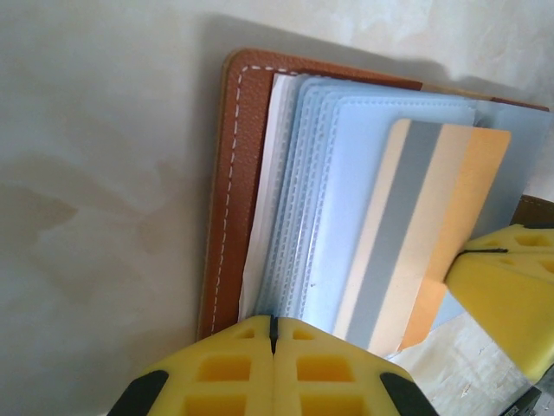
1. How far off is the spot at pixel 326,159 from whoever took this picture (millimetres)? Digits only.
74
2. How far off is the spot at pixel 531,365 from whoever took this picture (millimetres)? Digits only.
103
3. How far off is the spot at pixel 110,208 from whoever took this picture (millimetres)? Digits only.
64
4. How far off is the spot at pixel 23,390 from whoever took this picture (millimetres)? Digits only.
67
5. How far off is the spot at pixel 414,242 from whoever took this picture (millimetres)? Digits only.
105
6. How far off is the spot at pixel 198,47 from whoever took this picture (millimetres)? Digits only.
63
